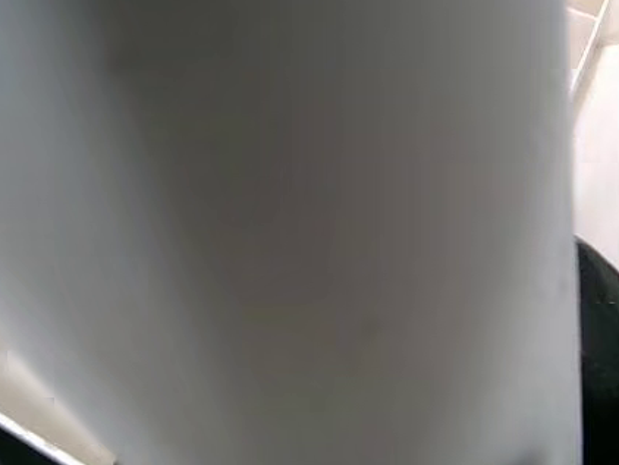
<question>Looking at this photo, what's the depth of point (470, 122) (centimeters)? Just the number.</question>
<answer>4.8</answer>
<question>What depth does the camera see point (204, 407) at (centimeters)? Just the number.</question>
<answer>5.8</answer>
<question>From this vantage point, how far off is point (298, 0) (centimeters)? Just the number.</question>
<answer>4.1</answer>
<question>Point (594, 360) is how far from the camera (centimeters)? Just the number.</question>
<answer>6.6</answer>
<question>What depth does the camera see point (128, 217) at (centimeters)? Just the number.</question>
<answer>4.8</answer>
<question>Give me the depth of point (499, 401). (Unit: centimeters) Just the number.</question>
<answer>6.1</answer>
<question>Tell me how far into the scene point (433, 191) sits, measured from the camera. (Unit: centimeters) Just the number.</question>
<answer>4.9</answer>
